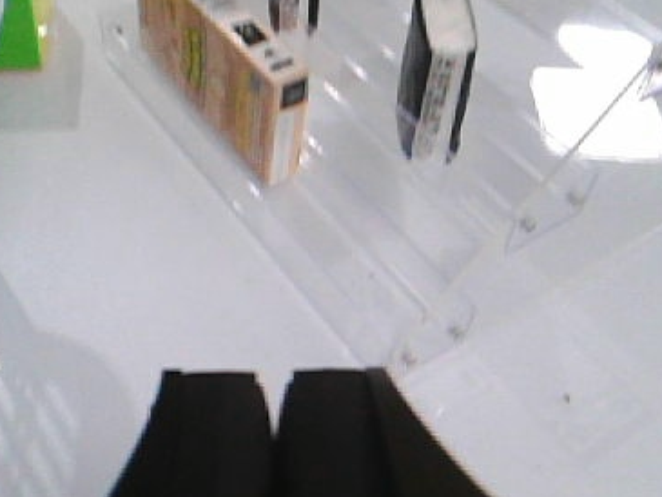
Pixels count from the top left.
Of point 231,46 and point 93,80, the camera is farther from point 93,80.
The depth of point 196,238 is 49.5 cm.
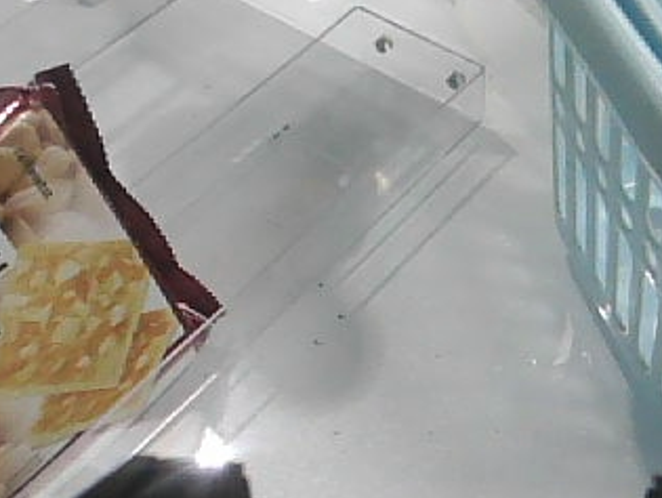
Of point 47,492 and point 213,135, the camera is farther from point 213,135.
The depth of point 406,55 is 53.5 cm.
